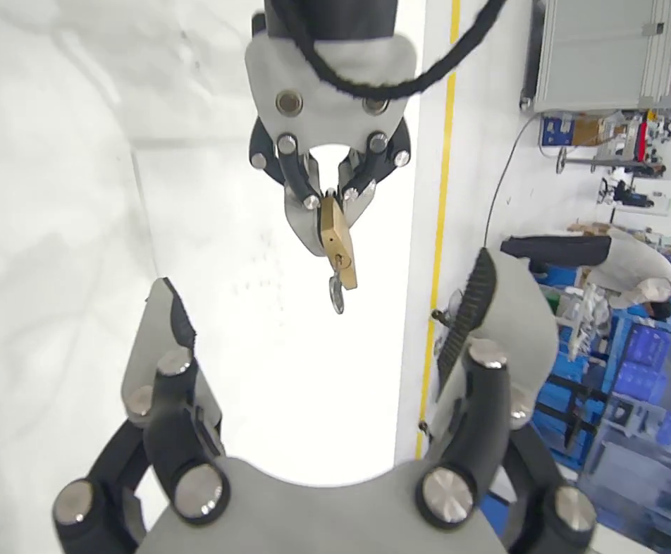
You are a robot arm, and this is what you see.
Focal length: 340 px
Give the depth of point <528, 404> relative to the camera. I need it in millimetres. About 80 millimeters.
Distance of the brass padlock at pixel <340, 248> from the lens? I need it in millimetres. About 180 millimeters.
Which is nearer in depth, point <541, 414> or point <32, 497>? Point <32, 497>.
